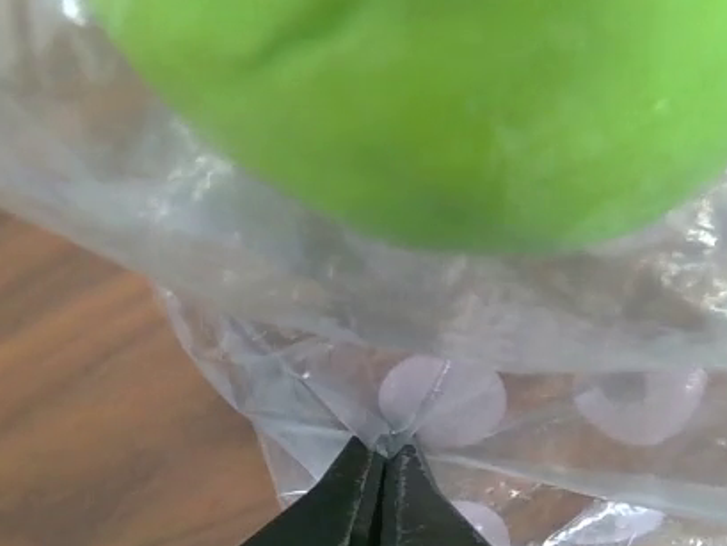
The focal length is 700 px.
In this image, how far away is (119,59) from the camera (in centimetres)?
12.4

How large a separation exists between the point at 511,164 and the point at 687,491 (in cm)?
9.5

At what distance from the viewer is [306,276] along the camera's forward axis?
0.14 meters

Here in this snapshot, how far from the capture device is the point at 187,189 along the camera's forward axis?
13.2cm

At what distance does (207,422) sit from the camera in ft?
0.50

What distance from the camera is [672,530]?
15.4 centimetres

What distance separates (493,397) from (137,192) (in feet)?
0.26

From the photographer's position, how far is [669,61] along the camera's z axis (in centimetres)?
10.0

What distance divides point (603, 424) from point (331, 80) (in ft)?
0.30

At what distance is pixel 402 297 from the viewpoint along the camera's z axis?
0.14 metres

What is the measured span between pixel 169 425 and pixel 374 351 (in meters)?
0.05

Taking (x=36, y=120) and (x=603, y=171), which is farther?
(x=36, y=120)

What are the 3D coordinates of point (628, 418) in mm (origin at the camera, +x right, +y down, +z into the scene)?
(58, 32, 144)

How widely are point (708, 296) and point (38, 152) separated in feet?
0.42

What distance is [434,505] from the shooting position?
97 mm

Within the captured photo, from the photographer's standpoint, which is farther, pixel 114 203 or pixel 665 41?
pixel 114 203

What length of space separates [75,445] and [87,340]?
0.03 meters

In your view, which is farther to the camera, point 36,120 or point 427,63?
point 36,120

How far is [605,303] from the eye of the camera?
134mm

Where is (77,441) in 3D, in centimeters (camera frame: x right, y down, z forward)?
(-6.3, 3.7, 15.6)

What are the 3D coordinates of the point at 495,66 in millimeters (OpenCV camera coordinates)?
(19, -30, 101)
